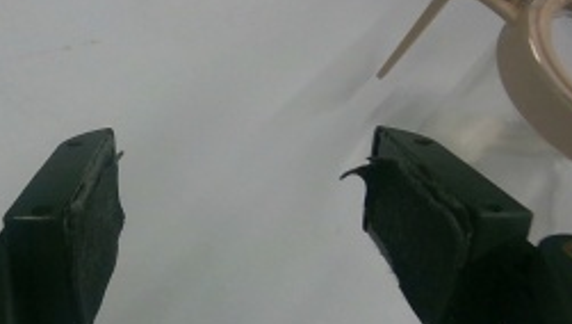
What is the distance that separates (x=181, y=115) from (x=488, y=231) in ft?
0.60

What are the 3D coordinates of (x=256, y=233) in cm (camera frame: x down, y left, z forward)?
(3.2, 1.4, 21.8)

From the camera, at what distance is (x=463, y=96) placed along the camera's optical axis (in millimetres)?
288

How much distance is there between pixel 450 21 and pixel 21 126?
251mm

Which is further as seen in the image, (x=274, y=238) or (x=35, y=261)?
(x=274, y=238)

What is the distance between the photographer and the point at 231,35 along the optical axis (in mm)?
272

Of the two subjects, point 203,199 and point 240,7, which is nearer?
point 203,199

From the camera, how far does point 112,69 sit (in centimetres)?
24.2

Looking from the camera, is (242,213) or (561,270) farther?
(242,213)

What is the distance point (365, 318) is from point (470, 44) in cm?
18.3

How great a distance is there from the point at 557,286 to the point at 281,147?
0.586 ft

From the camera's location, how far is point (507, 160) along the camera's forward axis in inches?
10.74

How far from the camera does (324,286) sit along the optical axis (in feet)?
0.70

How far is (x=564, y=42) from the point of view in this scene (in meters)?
0.18

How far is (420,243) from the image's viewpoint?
91 mm

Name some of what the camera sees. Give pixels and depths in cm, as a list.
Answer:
- jar (568, 128): 16.8 cm

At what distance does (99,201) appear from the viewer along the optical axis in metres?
0.09

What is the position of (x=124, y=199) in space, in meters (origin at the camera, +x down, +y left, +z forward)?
(0.017, 0.071, 0.210)
